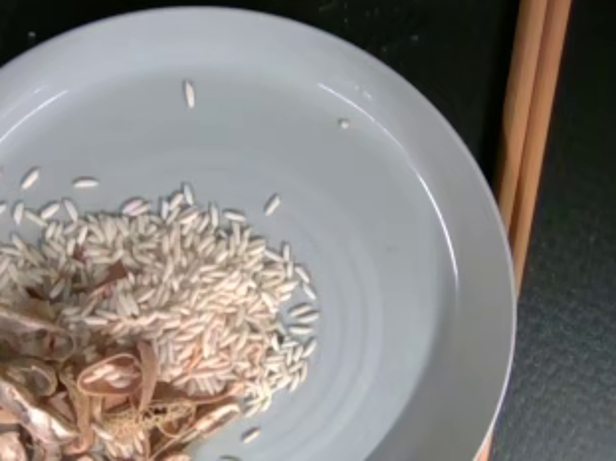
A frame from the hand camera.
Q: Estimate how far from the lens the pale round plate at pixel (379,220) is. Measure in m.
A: Roughly 0.203 m
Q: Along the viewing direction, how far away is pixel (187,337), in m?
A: Roughly 0.184 m
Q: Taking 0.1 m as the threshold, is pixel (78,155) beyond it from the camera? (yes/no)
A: Yes
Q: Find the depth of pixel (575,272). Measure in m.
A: Roughly 0.223 m
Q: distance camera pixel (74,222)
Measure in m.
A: Roughly 0.184 m
